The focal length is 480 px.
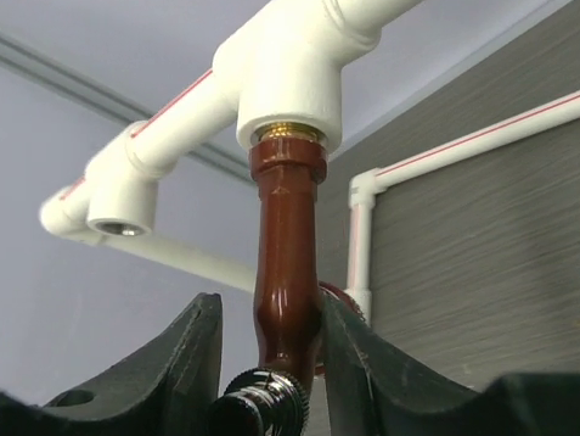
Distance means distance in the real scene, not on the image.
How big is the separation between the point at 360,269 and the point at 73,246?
0.356m

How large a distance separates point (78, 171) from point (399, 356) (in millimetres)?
620

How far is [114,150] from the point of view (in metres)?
0.276

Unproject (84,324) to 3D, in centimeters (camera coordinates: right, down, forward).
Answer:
(-24.2, 12.6, 55.3)

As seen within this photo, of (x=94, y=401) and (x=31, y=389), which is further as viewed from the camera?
(x=31, y=389)

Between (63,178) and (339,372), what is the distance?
1.938 ft

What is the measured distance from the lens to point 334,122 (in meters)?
0.167

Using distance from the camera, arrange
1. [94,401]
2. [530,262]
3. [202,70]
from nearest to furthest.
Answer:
[94,401] < [530,262] < [202,70]

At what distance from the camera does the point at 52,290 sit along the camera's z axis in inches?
21.44

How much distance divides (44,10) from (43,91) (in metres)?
0.104

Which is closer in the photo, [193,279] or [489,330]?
[489,330]

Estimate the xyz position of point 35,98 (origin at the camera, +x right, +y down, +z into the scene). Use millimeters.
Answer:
(-333, -157, 627)

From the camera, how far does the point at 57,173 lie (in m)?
0.607

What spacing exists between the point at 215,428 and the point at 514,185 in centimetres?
47.3

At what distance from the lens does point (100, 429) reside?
0.147 feet

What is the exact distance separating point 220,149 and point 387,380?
0.739 m

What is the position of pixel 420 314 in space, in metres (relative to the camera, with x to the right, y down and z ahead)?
(0.147, 0.109, 0.535)

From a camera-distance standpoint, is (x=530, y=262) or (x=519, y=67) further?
(x=519, y=67)

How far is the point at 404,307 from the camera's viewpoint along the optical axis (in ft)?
1.818

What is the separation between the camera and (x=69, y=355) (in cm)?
52.8

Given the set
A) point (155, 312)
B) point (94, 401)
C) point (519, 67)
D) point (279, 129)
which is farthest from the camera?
point (155, 312)

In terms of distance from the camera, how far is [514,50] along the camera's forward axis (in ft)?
1.838

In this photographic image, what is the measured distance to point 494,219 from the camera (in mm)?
506
